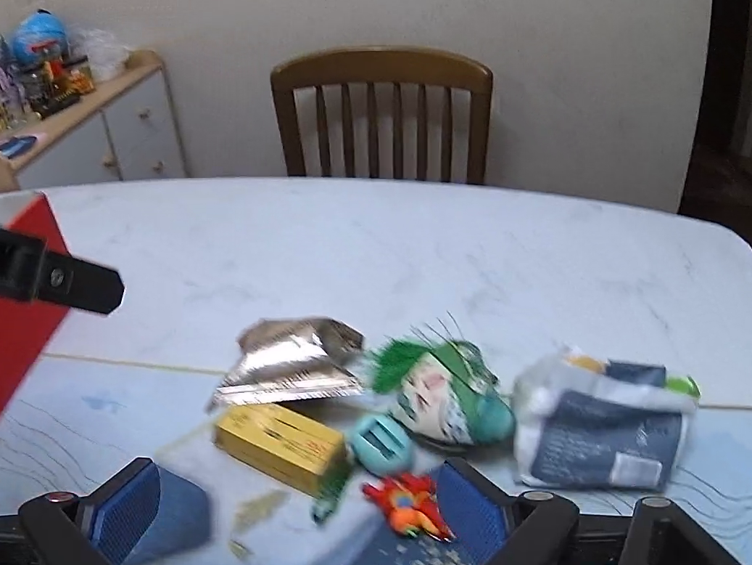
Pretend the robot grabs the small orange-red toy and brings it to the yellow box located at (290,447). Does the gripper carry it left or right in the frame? Left
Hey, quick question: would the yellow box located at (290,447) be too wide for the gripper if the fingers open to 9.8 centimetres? No
